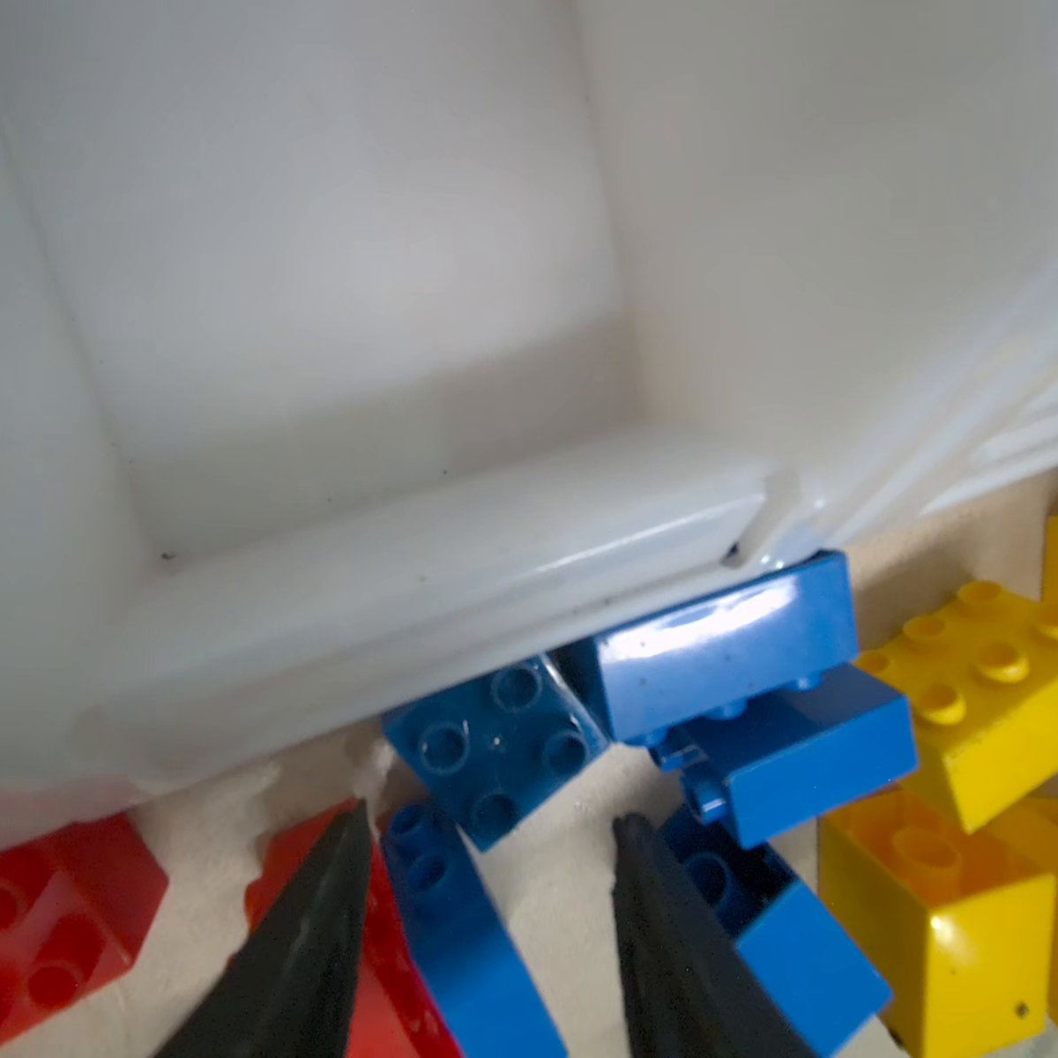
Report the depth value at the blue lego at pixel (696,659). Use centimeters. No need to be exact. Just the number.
10
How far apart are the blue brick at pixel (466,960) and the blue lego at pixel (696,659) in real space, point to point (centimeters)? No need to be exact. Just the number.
6
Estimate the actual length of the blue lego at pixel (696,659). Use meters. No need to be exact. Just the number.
0.05
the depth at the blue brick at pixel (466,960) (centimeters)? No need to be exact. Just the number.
10
